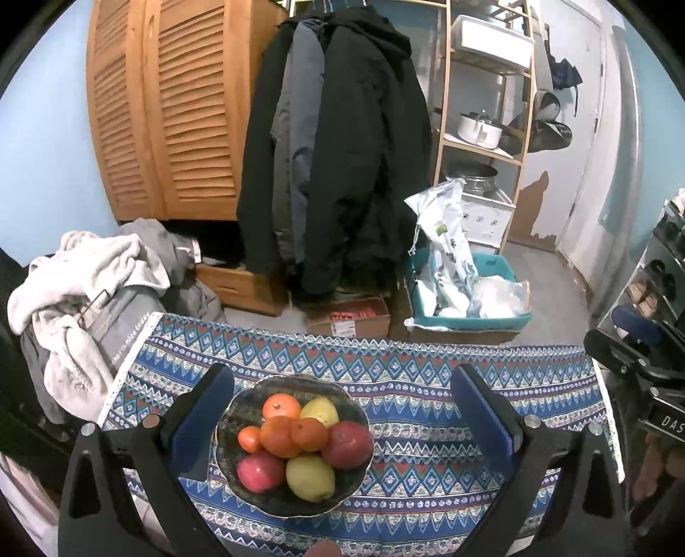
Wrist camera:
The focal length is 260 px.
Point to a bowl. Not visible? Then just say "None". (344, 485)
